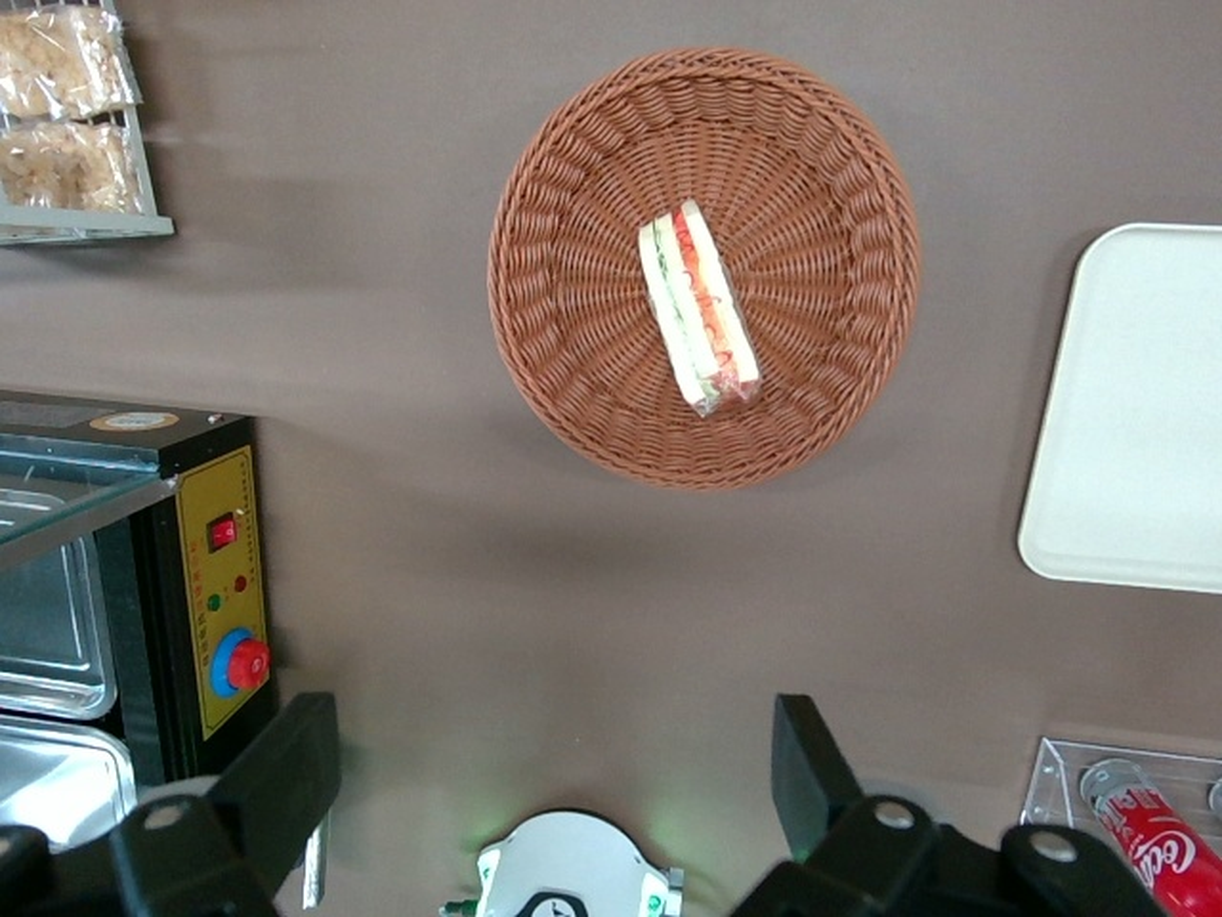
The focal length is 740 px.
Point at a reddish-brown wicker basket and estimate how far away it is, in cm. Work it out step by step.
Pixel: (728, 128)
Endpoints: (704, 50), (704, 488)
Size in the image = 488 - 50 = 438 px
Physical size ~ 28.9 cm
Distance = focal length * physical size / size in the image = 740 * 28.9 / 438 = 48.8 cm
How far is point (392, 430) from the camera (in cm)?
62.2
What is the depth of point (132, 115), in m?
0.550
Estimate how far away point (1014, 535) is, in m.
0.580
